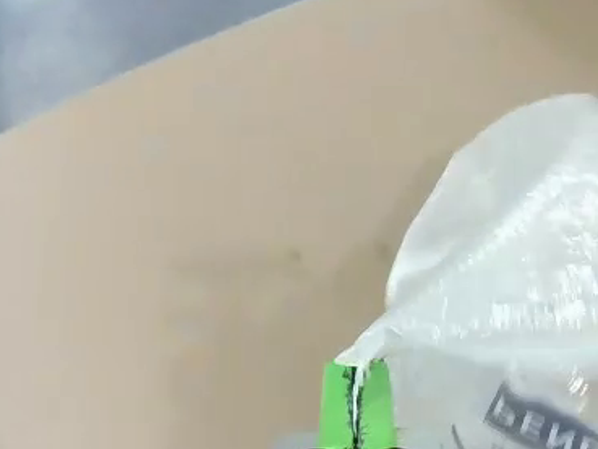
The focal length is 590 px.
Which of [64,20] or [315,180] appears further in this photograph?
[64,20]

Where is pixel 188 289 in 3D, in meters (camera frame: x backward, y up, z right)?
(-0.390, -0.043, -0.075)

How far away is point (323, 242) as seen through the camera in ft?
1.257

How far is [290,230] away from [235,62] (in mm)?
129

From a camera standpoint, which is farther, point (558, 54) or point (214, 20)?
point (214, 20)

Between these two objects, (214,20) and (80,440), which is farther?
(214,20)

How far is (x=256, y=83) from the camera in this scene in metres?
0.405

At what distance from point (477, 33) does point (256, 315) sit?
249 millimetres

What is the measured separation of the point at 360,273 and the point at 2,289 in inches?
10.60

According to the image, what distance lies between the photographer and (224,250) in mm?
390

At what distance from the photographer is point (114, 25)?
1.485m

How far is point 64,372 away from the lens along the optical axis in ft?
1.291

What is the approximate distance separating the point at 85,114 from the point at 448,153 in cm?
26.6

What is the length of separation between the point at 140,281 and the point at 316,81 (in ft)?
0.602

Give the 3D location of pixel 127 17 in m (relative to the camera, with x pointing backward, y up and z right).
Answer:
(-1.481, 0.556, -0.472)

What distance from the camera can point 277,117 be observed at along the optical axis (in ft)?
1.310

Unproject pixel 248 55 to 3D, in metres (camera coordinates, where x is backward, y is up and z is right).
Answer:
(-0.409, 0.120, -0.037)

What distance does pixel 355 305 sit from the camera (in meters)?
0.375

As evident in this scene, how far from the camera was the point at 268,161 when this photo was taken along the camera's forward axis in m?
0.396

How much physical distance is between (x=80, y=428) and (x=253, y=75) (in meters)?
0.281

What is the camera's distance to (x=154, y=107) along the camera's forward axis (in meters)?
0.412
